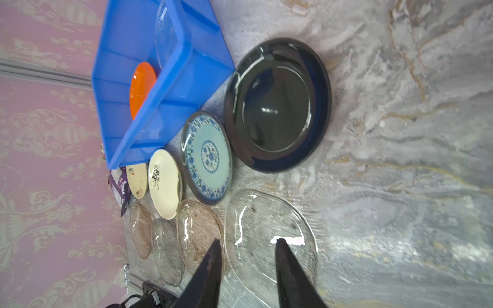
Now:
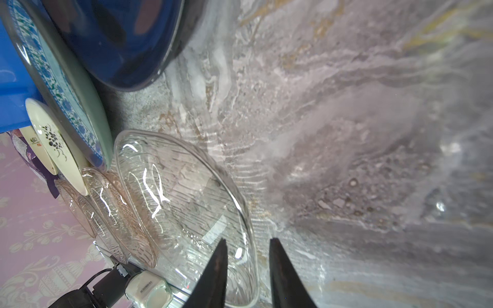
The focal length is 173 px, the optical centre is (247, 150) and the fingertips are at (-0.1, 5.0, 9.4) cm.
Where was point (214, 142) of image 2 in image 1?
[297, 204]
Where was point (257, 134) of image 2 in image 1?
[324, 205]
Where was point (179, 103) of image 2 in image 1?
[281, 180]
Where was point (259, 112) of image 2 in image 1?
[327, 196]
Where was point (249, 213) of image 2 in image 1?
[314, 249]
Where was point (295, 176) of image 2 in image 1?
[342, 230]
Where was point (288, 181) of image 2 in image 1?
[339, 232]
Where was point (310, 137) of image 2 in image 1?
[351, 212]
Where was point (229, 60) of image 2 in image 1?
[316, 172]
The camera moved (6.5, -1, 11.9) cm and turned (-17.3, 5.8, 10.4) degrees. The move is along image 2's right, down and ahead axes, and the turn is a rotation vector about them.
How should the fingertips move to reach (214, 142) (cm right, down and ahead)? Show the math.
Same point in image 1: (297, 204)
Lens distortion: small
With the camera's turn undone = (297, 204) rotated by (17.3, -5.8, -10.4) degrees = (281, 142)
Disparity in x = 281 - 214 = 67 px
Pixels from centre = 281 - 247 = 34 px
Depth = (focal length · move right - pixels from centre · move ahead) / disparity = (173 · 6.5 - 34 · 11.9) / 67 = (1124.5 - 404.6) / 67 = 719.9 / 67 = 10.7 cm
Right of the camera = (x - centre x) · depth / focal length = (214 - 247) · 10.7 / 173 = -2.0 cm
Down from the camera = (y - centre y) · depth / focal length = (142 - 150) · 10.7 / 173 = -0.5 cm
From the fingertips = (right, down, depth) - fingertips = (-2.0, -0.5, 10.7) - (-0.1, 5.0, 9.4) = (-1.9, -5.5, 1.3) cm
Between the fingers? no
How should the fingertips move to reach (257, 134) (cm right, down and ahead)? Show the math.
Same point in image 1: (324, 205)
Lens distortion: small
With the camera's turn undone = (324, 205) rotated by (17.3, -5.8, -10.4) degrees = (305, 138)
Disparity in x = 305 - 257 = 48 px
Pixels from centre = 305 - 247 = 58 px
Depth = (focal length · move right - pixels from centre · move ahead) / disparity = (173 · 6.5 - 58 · 11.9) / 48 = (1124.5 - 690.2) / 48 = 434.3 / 48 = 9.0 cm
Right of the camera = (x - centre x) · depth / focal length = (257 - 247) · 9.0 / 173 = 0.5 cm
Down from the camera = (y - centre y) · depth / focal length = (134 - 150) · 9.0 / 173 = -0.8 cm
From the fingertips = (right, down, depth) - fingertips = (0.5, -0.8, 9.0) - (-0.1, 5.0, 9.4) = (0.6, -5.8, -0.4) cm
Between the fingers? no
